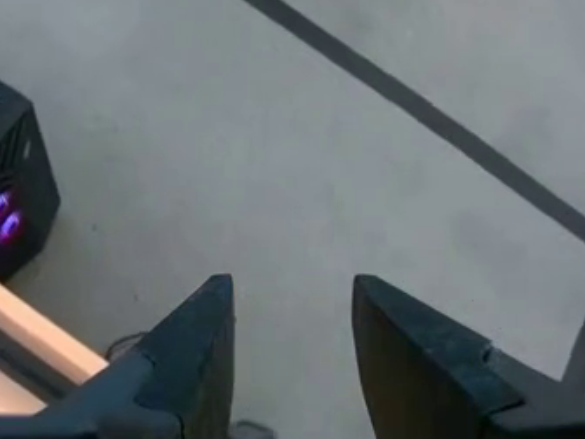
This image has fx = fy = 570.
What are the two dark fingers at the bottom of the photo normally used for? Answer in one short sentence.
They are used to grip and hold objects.
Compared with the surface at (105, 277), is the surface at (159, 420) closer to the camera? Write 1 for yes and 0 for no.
1
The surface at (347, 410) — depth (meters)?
The range from the camera to the surface at (347, 410) is 1.27 metres.
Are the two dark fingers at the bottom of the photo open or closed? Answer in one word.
Open
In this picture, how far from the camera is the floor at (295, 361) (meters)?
The range from the camera to the floor at (295, 361) is 1.27 metres.
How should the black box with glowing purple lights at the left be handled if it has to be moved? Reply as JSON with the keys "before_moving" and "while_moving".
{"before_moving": "switch it off and unplug any cables", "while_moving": "support it from below, keep it upright and avoid knocks"}
